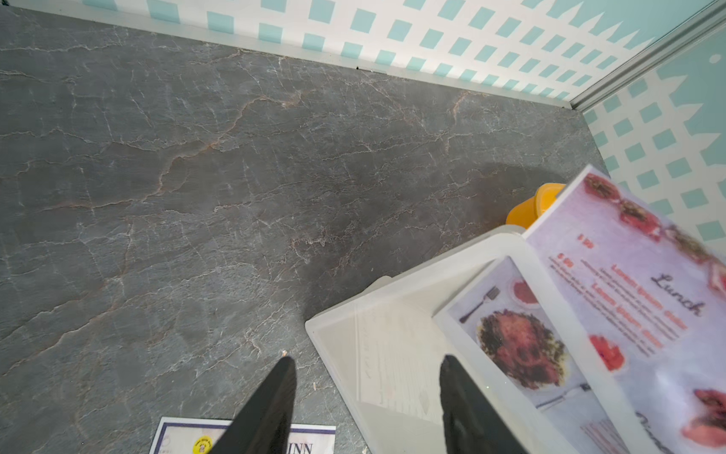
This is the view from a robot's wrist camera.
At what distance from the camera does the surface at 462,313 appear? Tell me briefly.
That's 16.0 cm.

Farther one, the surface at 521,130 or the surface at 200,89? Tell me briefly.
The more distant is the surface at 521,130.

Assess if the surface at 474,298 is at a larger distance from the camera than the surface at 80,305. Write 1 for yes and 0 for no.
0

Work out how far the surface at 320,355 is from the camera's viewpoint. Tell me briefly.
I'd say 27.5 cm.

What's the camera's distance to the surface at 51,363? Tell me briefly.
About 20.9 cm from the camera.

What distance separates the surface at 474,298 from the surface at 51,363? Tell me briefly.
About 29.1 cm apart.

